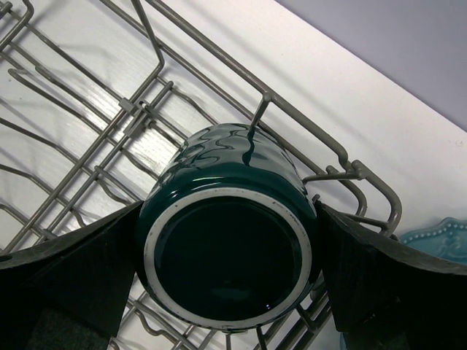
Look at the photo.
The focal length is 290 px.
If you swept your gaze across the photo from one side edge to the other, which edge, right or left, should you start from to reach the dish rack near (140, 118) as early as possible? left
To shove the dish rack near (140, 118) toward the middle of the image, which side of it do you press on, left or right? left
